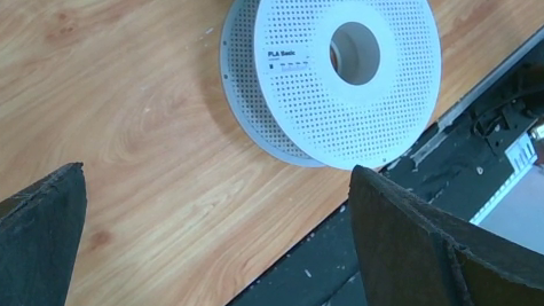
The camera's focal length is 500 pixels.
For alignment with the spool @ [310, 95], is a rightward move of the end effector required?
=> yes
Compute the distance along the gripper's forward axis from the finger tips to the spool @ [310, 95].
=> Along the gripper's pointing direction, the spool @ [310, 95] lies ahead of the fingertips by 19 cm.
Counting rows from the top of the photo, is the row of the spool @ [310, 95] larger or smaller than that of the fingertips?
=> The row number is smaller for the spool @ [310, 95].
